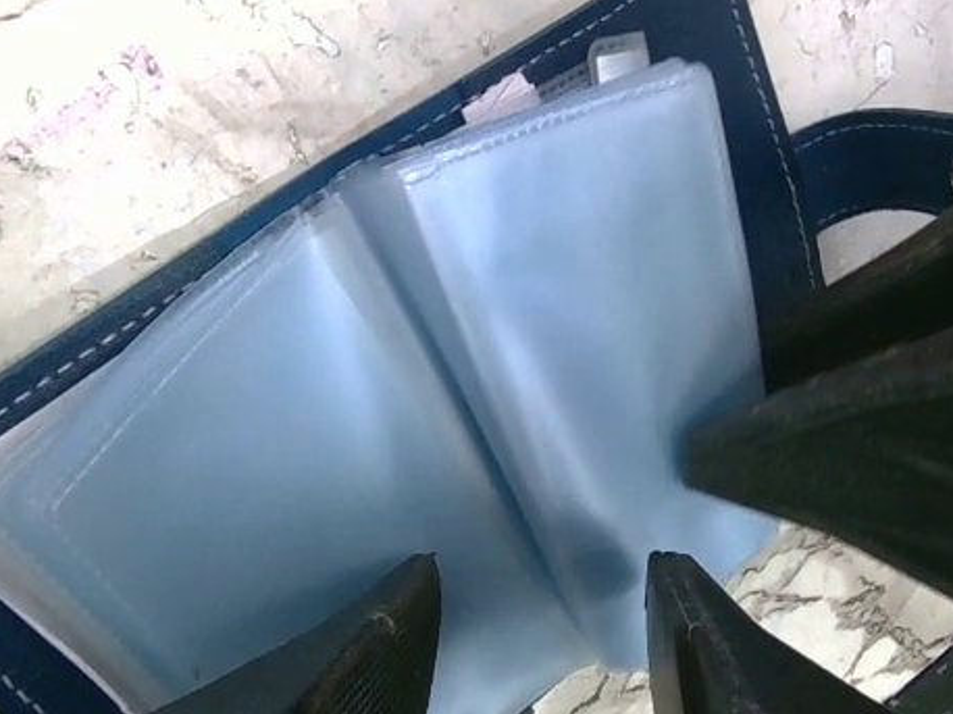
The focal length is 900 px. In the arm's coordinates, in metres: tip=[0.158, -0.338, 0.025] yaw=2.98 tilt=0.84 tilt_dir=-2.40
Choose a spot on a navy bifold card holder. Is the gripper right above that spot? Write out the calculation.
Navy bifold card holder: at (872, 161)
Spot straight below the gripper: (508, 552)
Error right in the picture ≈ 0.078 m
Error up in the picture ≈ 0.068 m
Picture right, in the arm's axes = (cos(yaw), sin(yaw)) = (cos(2.98), sin(2.98)) = (-0.987, 0.161)
Picture up, in the arm's axes = (-sin(yaw), cos(yaw)) = (-0.161, -0.987)
Move = error right · picture right + error up · picture up = 0.078 · (-0.987, 0.161) + 0.068 · (-0.161, -0.987) = (-0.088, -0.055) m
New position = tip + move = (0.158, -0.338) + (-0.088, -0.055) = (0.070, -0.393) m
Distance to move = √((-0.088)² + (-0.055)²) = 0.104 m
Lined up (within 0.02 m)? 0.104 ≥ 0.02, so no
